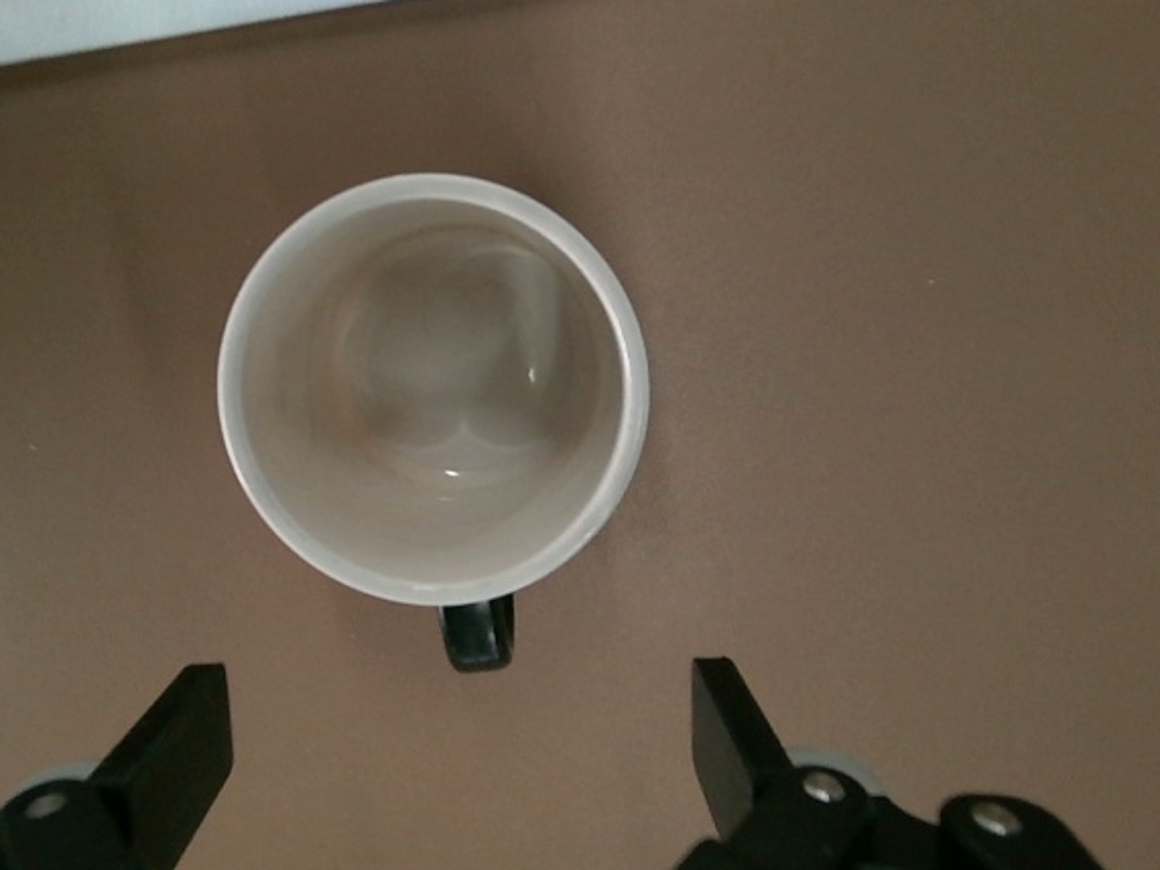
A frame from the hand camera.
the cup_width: 3.8 inches
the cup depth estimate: 10.1 inches
